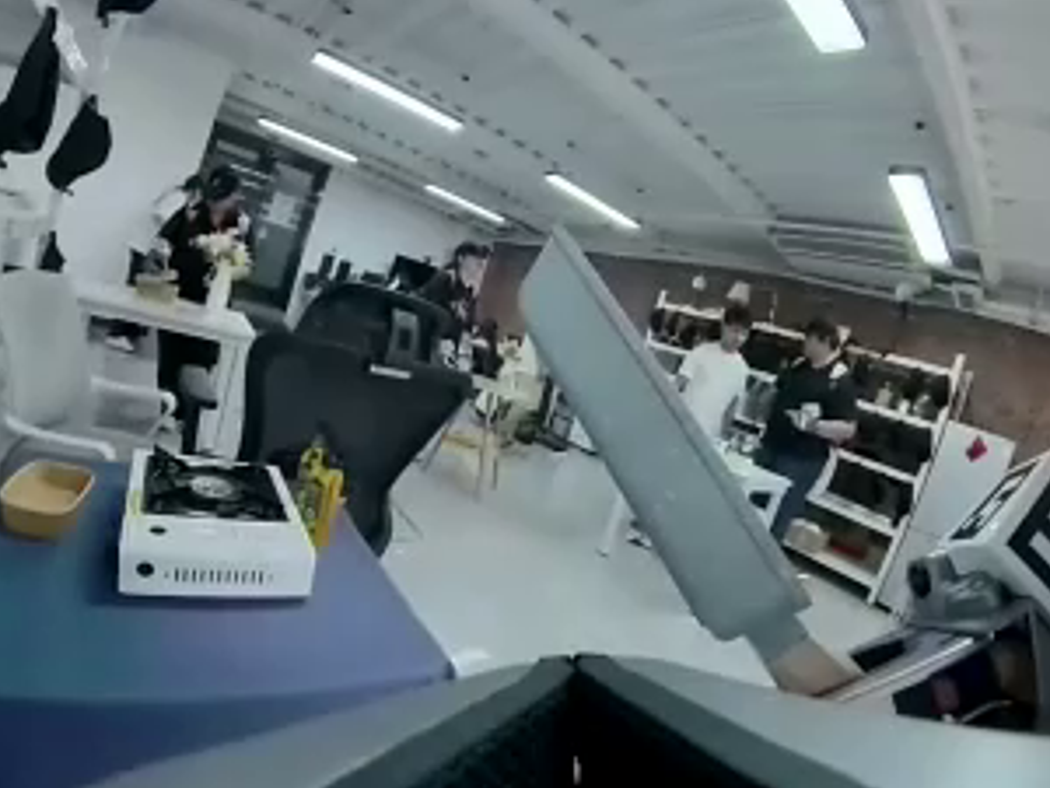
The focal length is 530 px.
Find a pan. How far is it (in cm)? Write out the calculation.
Location: (659, 464)
Opposite edges: (630, 507), (718, 449)
Span in pixels = sqrt((718 - 630)**2 + (507 - 449)**2) = 105 px
True span ~ 3.9 cm
Depth = focal length * true span / span in pixels = 530 * 3.9 / 105 = 19.7 cm
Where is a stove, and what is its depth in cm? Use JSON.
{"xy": [215, 527], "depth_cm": 63.7}
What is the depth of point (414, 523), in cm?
263.5
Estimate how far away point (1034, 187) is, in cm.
230.3
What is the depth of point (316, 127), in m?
4.68
